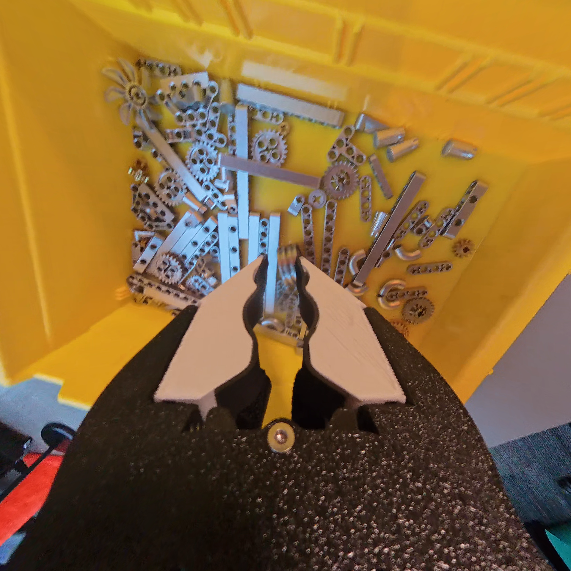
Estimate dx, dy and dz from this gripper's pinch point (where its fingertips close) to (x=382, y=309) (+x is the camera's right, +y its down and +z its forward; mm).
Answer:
(81, 35, 48)

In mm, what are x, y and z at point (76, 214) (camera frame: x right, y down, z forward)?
(-130, -44, 149)

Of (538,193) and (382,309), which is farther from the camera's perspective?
(382,309)

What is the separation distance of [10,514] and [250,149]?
2327 millimetres

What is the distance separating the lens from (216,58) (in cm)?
13.2

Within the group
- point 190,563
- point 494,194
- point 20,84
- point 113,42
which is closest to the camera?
point 190,563

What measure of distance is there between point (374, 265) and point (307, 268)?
3.30 inches

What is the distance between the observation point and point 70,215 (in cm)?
14.5

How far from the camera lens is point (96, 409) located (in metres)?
0.061

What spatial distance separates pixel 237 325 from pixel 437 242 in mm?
164

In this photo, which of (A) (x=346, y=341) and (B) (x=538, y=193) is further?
(B) (x=538, y=193)

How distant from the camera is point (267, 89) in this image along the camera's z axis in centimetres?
15.1

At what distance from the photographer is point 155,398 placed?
6.4 cm

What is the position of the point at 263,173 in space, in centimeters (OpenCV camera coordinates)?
(-1.5, -7.6, 16.2)

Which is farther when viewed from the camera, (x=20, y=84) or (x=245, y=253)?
(x=245, y=253)

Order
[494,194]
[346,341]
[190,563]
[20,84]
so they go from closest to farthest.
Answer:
[190,563]
[346,341]
[20,84]
[494,194]

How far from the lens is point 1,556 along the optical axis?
207.7 centimetres

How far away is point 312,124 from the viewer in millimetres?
157

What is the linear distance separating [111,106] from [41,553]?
199 mm

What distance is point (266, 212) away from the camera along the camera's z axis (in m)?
0.181

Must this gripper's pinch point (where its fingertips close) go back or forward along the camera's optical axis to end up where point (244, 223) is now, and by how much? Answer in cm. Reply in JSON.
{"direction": "forward", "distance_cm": 2.6}

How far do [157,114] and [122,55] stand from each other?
0.101 feet

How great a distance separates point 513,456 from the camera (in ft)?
3.683

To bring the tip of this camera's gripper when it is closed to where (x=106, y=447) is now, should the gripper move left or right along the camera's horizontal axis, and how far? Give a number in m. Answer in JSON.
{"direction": "left", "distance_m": 0.040}

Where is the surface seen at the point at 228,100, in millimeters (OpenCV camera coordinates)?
(-36, -116, 150)

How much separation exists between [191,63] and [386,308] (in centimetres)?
21.3

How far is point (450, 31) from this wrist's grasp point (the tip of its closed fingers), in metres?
0.115
